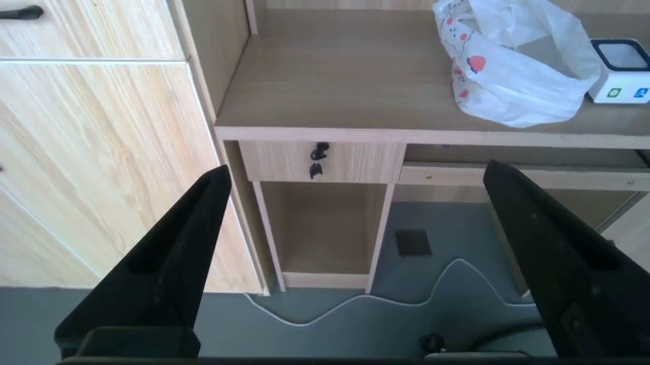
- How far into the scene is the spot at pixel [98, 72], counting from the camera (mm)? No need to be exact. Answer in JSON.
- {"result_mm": 482}
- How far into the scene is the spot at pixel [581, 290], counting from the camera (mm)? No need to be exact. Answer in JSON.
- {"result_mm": 80}
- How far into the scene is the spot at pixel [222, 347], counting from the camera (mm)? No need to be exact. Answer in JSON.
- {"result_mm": 989}
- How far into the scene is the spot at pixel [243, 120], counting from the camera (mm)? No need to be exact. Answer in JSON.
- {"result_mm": 566}
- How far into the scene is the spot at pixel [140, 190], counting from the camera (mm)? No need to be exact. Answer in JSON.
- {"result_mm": 671}
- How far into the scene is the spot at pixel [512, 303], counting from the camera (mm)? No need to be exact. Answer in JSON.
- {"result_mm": 1073}
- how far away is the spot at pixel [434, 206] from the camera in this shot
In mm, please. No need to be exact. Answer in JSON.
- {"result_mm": 1294}
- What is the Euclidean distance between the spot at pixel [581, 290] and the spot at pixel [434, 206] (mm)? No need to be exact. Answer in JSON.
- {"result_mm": 1268}
